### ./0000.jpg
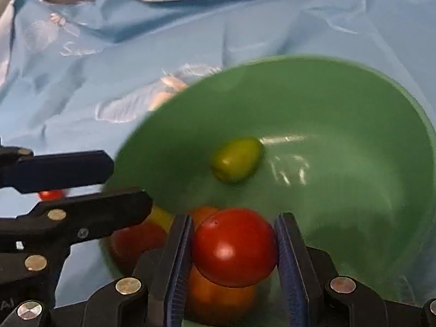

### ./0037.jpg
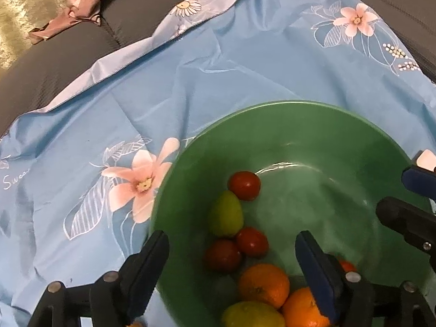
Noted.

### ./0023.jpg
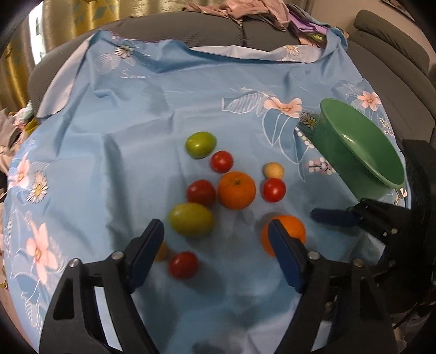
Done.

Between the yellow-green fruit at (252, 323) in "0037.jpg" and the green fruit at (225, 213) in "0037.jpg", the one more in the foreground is the yellow-green fruit.
